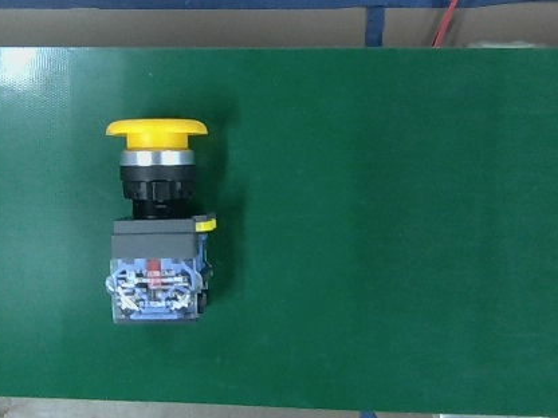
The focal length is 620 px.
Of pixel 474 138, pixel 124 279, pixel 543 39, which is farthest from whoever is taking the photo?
pixel 543 39

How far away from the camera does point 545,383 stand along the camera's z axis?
259mm

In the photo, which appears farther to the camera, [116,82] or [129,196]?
[116,82]

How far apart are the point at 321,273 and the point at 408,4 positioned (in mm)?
160

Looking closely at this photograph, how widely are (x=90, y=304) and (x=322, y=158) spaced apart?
4.65 inches

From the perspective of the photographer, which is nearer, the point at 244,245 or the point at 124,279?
the point at 124,279

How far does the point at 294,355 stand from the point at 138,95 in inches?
5.10

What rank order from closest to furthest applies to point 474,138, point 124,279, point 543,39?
point 124,279, point 474,138, point 543,39

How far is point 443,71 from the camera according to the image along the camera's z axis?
0.262 m

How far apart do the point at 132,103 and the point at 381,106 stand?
10.6 cm

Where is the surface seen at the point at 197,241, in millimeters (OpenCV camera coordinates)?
(-31, 13, 237)

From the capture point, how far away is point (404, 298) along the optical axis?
0.262 m

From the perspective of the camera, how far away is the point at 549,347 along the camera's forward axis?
25.9cm

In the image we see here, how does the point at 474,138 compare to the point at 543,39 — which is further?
the point at 543,39

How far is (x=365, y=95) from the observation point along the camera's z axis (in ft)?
0.863

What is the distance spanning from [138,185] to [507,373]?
0.169 m

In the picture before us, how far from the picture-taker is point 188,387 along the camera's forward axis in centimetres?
26.4

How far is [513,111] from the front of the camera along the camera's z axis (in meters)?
0.261

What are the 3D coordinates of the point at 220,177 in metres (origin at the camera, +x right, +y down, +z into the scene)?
(-0.025, -0.013, 0.266)

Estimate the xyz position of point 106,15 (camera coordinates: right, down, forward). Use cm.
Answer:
(-9.4, -10.6, 33.9)

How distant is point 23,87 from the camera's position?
0.883 ft

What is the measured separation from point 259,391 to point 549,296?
0.415 ft

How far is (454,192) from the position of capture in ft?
0.859
